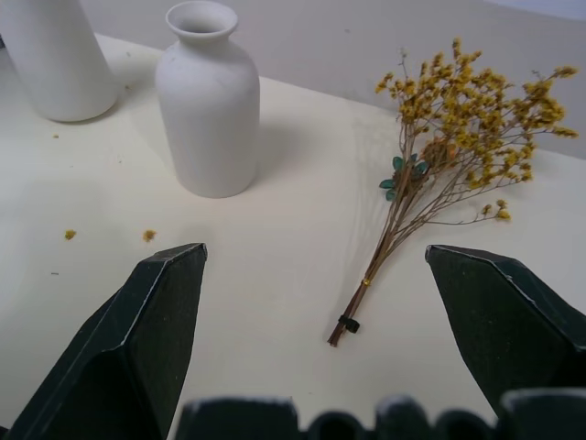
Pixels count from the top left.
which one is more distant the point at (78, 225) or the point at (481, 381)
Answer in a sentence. Ranking the point at (78, 225) and the point at (481, 381) by depth, the farther comes out as the point at (78, 225).
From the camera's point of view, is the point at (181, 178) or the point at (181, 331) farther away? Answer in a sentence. Between the point at (181, 331) and the point at (181, 178), the one lying at greater depth is the point at (181, 178).
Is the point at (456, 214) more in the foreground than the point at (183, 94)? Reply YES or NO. NO.
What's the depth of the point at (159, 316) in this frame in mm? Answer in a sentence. The point at (159, 316) appears at a camera distance of 70 mm.
